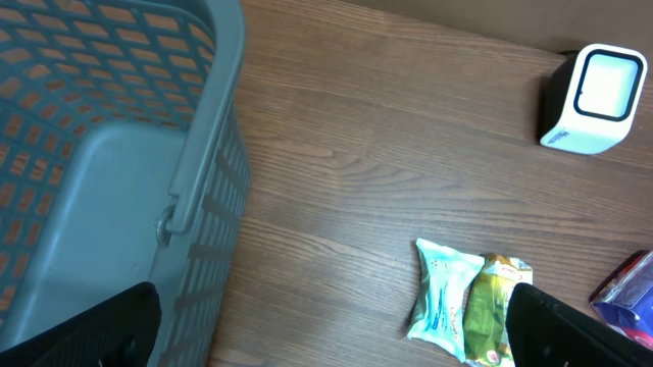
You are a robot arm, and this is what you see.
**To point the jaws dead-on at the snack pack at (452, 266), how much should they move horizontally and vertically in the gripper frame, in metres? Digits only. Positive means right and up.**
0.16, -0.20

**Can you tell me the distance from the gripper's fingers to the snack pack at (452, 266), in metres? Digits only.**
0.36

